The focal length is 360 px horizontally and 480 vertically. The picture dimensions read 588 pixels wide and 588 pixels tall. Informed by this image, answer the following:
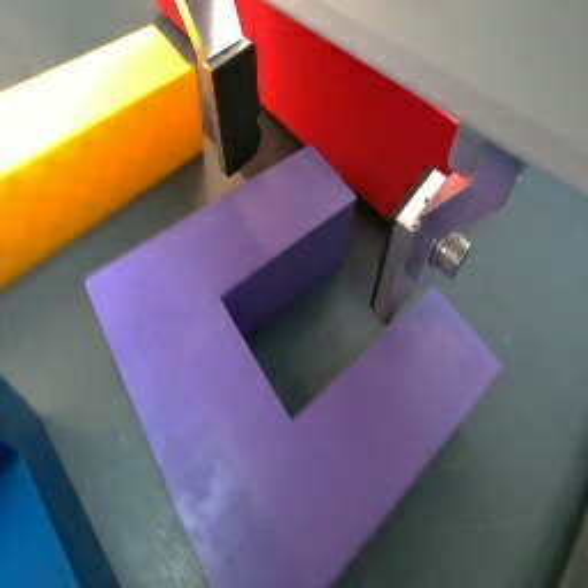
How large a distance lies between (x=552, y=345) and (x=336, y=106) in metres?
0.127

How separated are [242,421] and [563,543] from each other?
0.381 feet

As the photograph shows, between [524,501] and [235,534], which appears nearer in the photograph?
[235,534]

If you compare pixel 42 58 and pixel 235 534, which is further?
pixel 42 58

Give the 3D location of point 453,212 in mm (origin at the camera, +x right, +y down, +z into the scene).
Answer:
(48, -18, 103)

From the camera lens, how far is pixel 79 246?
6.39 inches

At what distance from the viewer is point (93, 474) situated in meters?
0.121

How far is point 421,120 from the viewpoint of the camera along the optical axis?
140 mm

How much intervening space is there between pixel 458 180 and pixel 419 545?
3.52 inches

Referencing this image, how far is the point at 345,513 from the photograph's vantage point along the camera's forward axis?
9.4 cm

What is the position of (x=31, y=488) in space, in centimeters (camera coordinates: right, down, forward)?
(-6.2, 3.5, 8.6)

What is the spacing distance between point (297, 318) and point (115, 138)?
0.098 meters

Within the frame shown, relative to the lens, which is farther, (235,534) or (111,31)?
(111,31)

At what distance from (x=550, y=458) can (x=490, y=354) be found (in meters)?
0.039

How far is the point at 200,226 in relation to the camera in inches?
5.20

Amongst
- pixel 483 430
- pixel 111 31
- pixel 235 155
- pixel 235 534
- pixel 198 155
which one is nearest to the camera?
pixel 235 534

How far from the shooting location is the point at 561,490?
130mm

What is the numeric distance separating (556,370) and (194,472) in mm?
152

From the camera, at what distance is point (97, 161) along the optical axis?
153 mm

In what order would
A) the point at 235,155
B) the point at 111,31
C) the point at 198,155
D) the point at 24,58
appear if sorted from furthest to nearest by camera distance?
1. the point at 111,31
2. the point at 24,58
3. the point at 198,155
4. the point at 235,155

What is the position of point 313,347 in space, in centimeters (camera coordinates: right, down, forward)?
(1.1, 1.7, 14.8)

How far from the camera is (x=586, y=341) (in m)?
0.159

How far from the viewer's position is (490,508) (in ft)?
0.412
